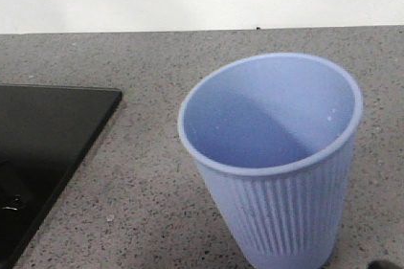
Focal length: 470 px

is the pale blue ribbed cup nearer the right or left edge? Right.
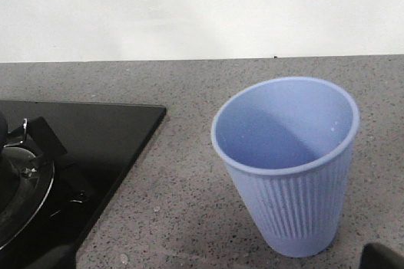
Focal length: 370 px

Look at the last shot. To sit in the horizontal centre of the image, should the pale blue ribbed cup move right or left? Left.
